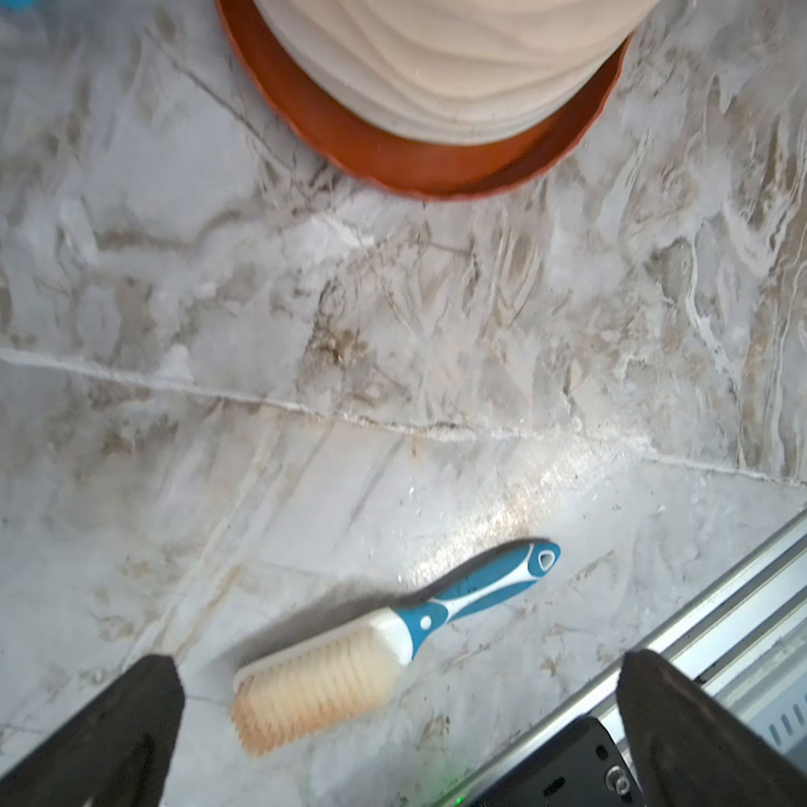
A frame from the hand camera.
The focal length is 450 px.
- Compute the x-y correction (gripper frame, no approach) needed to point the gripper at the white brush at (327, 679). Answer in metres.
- Left: 0.04 metres / down: 0.12 metres
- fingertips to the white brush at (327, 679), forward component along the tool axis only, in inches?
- 3 inches
